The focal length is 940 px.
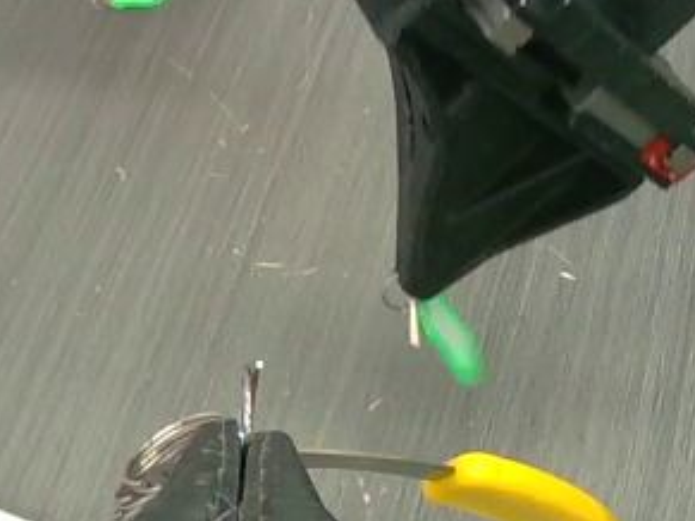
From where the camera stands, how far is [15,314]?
0.580 m

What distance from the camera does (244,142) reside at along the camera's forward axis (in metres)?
0.613

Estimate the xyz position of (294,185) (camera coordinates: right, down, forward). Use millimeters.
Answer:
(-34, -46, 587)

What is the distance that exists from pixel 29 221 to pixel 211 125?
0.454 ft

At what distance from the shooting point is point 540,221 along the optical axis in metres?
0.287

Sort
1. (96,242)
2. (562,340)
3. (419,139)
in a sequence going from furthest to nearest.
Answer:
(96,242) > (562,340) > (419,139)

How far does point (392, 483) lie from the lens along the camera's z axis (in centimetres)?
47.5

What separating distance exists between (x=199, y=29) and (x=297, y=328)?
260 mm

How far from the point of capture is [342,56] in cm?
63.5

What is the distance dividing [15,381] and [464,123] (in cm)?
40.0

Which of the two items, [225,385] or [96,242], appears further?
[96,242]

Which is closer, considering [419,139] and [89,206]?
[419,139]

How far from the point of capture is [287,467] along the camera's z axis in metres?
0.121

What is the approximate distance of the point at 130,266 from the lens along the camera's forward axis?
1.904 feet

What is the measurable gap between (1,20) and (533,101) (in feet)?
1.992

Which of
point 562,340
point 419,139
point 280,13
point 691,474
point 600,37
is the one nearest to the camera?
point 600,37

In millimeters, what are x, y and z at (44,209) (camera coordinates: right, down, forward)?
(-205, -35, 620)

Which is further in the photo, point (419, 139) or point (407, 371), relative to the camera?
point (407, 371)

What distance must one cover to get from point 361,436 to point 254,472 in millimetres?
380

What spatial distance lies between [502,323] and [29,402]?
0.280m

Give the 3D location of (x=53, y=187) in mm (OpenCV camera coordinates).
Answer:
(-201, -50, 629)

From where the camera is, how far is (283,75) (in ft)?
2.090

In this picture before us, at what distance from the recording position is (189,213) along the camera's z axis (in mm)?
592
